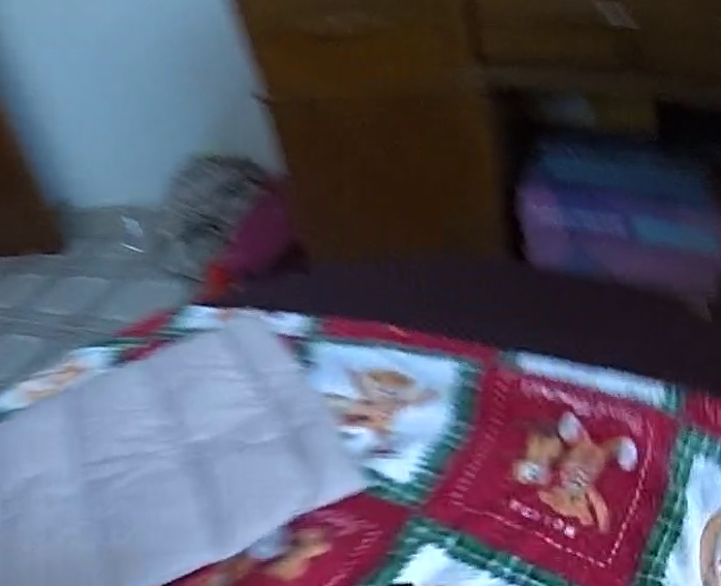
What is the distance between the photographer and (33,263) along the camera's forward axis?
77.78 inches

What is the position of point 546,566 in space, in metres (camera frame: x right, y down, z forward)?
(0.076, 0.095, 0.215)

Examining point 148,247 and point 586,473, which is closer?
point 586,473

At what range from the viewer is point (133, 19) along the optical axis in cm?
147.3

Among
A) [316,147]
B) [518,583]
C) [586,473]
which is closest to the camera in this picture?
[518,583]

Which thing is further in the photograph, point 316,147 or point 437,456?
point 316,147

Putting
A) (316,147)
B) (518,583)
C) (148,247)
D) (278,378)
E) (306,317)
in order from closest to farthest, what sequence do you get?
(518,583)
(278,378)
(306,317)
(316,147)
(148,247)

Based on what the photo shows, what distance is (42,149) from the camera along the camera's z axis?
73.69 inches

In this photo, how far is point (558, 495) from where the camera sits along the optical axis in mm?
240

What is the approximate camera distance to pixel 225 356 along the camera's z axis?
0.32 metres

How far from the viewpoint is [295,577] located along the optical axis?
0.22m

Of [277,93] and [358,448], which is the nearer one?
[358,448]

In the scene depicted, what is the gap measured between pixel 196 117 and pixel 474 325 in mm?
1436

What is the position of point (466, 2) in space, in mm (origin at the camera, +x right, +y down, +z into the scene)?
(146, -341, 688)

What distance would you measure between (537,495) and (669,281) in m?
0.63

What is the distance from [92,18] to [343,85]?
1.08 metres

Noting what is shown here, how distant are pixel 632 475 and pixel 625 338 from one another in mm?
89

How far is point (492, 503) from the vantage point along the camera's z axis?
0.24 metres

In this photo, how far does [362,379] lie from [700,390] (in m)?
0.17

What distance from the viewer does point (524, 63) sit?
0.71 meters

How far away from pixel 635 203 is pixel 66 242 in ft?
6.01

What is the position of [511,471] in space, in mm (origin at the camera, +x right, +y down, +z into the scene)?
(66, 70, 254)

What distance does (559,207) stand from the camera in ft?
2.66
